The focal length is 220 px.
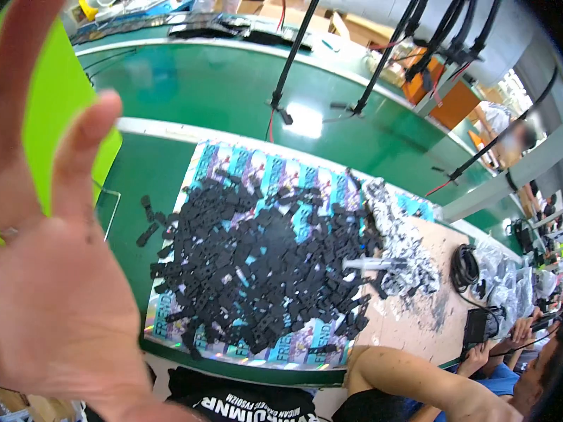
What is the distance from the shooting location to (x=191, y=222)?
0.33 metres

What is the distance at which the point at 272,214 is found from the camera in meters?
0.38

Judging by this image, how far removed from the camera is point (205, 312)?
292 millimetres

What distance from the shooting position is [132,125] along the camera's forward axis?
381mm

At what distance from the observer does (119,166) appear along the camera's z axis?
1.139 feet

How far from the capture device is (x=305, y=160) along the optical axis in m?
0.43

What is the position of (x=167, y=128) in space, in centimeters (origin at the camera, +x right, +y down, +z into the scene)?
(-24.1, -18.0, 39.4)

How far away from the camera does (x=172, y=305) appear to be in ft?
0.94

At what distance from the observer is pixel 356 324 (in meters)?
0.33

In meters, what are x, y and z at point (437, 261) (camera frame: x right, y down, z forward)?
(0.380, 0.116, 0.411)

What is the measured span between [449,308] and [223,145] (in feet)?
2.14

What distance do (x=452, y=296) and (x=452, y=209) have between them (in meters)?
0.23

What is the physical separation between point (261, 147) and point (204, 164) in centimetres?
12.1

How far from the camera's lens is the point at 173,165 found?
36.8cm

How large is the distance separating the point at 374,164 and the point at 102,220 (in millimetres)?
1068

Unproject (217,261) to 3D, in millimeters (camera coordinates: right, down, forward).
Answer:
(-99, 79, 320)

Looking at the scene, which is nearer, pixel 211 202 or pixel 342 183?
pixel 211 202

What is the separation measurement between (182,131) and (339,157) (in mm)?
800

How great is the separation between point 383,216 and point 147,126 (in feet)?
1.74
